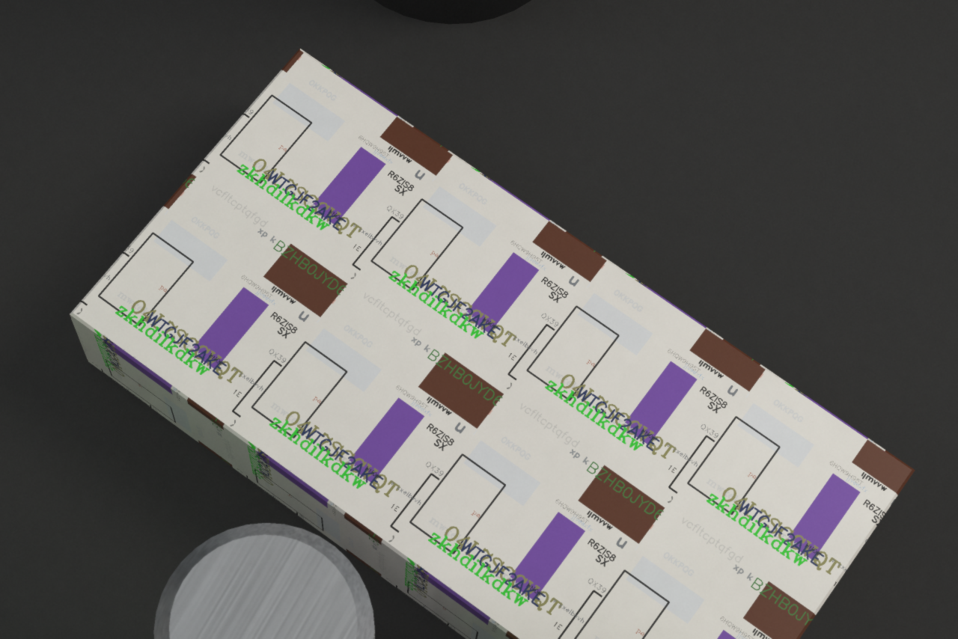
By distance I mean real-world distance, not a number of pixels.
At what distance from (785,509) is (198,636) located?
0.192 meters

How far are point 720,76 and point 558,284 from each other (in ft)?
0.390

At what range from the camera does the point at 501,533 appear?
0.614 meters

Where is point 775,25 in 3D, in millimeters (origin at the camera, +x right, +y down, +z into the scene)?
(101, -100, 725)

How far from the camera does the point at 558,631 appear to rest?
0.604 meters

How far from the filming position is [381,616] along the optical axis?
2.128 ft

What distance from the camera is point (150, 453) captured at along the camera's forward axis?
2.176ft

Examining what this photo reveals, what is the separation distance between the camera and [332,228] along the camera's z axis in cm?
64.4

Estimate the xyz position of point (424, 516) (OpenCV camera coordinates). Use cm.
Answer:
(-1.6, 5.7, 61.4)

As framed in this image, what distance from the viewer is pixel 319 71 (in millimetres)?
662

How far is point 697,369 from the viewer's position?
63.3cm

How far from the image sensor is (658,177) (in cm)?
70.3

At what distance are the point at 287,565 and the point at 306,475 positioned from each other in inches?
4.01

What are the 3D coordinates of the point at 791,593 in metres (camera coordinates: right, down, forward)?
(0.090, 0.079, 0.611)

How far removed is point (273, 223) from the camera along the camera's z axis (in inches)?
25.35

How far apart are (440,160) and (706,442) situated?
119 millimetres

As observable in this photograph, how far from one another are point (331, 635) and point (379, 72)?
256mm

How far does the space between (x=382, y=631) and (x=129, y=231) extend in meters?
0.155
